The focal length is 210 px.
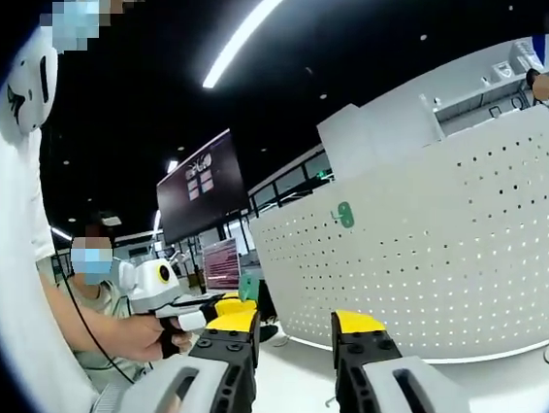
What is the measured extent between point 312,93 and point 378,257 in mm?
2746

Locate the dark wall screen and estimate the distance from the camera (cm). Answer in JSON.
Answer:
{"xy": [202, 183], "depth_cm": 83.9}

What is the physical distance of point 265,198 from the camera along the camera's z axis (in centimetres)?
524.3

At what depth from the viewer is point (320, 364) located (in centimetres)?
35.3

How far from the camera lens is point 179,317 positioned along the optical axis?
0.197 meters

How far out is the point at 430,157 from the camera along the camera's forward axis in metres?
0.217

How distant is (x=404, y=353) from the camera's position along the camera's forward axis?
25.3 centimetres

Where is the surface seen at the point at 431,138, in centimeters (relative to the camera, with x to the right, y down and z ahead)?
(194.1, -89.6, 193.3)

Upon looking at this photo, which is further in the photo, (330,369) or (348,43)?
(348,43)

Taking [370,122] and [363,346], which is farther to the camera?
[370,122]

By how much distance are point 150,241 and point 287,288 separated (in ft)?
18.184

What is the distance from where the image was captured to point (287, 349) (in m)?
0.468

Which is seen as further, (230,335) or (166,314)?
(166,314)

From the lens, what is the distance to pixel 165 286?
238 mm

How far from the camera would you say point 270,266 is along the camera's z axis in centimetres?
54.1

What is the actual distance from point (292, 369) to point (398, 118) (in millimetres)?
2951

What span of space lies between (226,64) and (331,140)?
2.030 metres

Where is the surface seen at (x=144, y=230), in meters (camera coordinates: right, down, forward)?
(-3.705, 0.630, 4.940)
